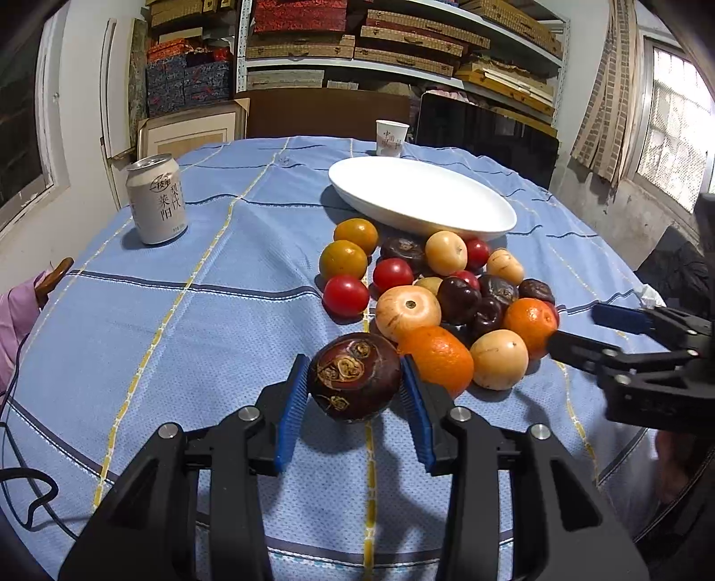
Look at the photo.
Question: Quick check: how far is the blue checked tablecloth at column 201, row 322 from the dark purple mangosteen at column 354, row 376?
Answer: 13.2 cm

Question: Depth reading at the dark purple mangosteen at column 354, row 376?
Answer: 10.4 cm

Question: I'd like to know how much farther point column 344, row 65 is than the white oval plate at column 422, row 200 from where the camera is.
Answer: 64.6 cm

Question: From where this photo was taken, how far away is the drink can at column 155, row 205?
Answer: 21.2 cm

Question: between the blue checked tablecloth at column 201, row 322 and the paper cup at column 391, row 138 which is further from camera
Answer: the paper cup

Question: The drink can at column 155, row 205 from point column 574, row 177, distance?
Answer: 199.7 cm

Question: I want the one farther from the camera, point column 294, row 237 or point column 574, row 177.
Answer: point column 574, row 177

